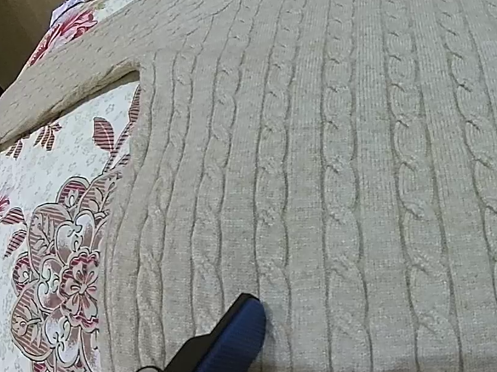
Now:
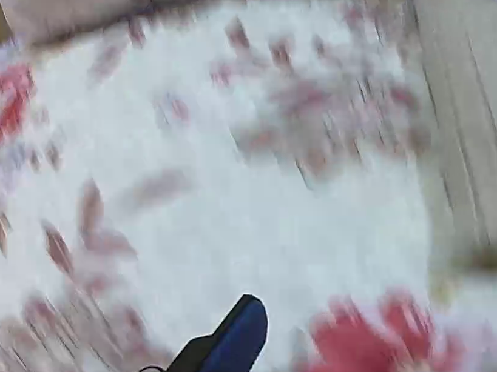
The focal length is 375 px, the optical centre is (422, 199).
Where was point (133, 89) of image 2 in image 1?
[192, 5]
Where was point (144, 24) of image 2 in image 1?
out of view
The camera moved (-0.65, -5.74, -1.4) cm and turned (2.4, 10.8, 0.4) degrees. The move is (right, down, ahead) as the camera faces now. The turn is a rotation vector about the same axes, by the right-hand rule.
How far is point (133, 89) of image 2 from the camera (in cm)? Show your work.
Same point in image 1: (192, 5)
Lens distortion: too large to triangulate
Depth by eye ≈ 19.5 cm
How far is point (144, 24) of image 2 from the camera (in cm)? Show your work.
Same point in image 1: out of view, so can't triangulate
Depth by eye ≈ 22.9 cm
